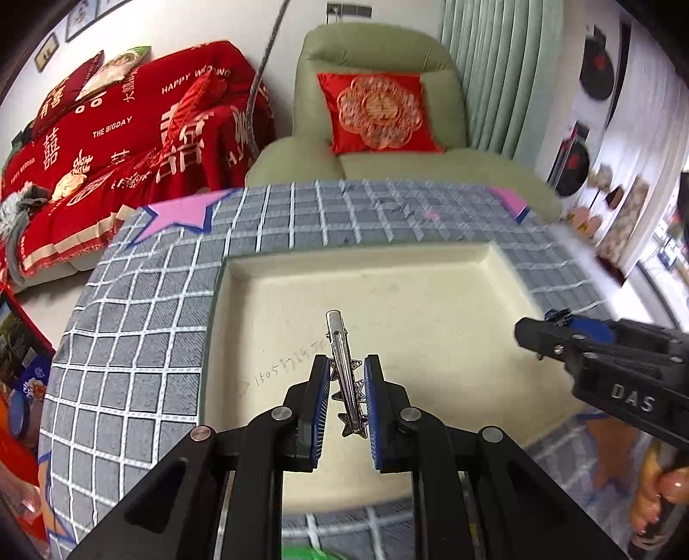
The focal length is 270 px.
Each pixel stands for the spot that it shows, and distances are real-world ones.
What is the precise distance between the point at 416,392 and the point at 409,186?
350 mm

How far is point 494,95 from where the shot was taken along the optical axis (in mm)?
790

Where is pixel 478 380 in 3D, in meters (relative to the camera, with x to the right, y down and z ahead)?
(0.109, 0.071, 0.194)

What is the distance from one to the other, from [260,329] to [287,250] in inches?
3.10

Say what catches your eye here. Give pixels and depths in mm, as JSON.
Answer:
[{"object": "cream tray", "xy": [495, 254], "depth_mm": 266}, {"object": "silver star-trimmed hair clip", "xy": [342, 371], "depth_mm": 121}]

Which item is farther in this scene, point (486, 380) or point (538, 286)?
point (538, 286)

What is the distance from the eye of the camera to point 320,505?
132 mm

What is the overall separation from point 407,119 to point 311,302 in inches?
34.56

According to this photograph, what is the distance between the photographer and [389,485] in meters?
0.142

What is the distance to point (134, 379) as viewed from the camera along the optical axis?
0.571 ft

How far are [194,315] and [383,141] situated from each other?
837 mm

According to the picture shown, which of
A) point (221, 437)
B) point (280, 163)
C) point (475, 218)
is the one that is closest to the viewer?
point (221, 437)

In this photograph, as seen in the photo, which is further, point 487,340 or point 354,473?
point 487,340

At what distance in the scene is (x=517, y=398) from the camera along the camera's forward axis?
0.183 metres

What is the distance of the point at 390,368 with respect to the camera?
7.88 inches

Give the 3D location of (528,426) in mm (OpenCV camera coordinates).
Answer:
(153, 111, 166)

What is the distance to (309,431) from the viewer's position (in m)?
0.068

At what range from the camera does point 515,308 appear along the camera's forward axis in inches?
9.54
